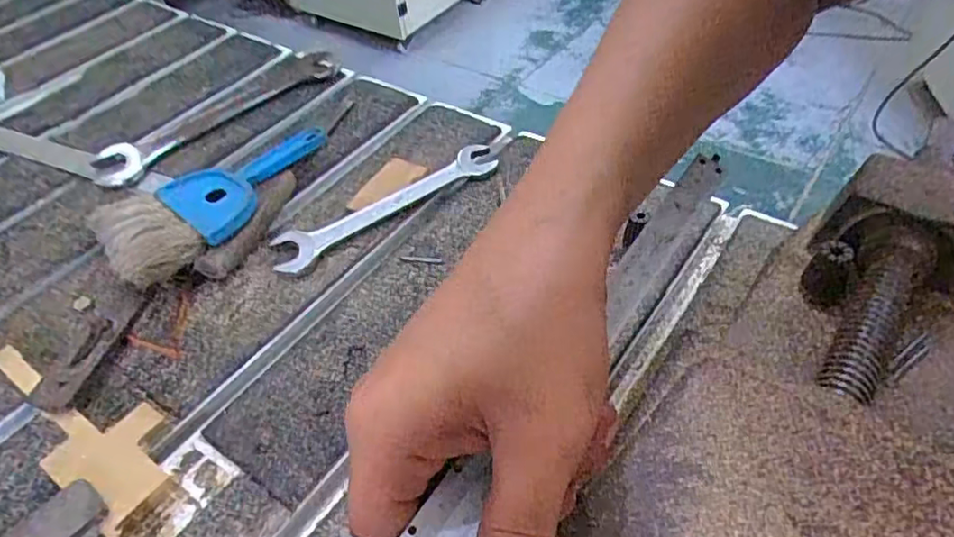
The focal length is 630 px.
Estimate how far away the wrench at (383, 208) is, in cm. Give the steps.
Edges: (273, 267), (498, 162)
Physical span parallel to the image plane ~ 19.5 cm
Span in pixels = sqrt((498 - 273)**2 + (267 - 162)**2) = 248 px
Distance = focal length * physical span / span in pixels = 630 * 19.5 / 248 = 49.5 cm
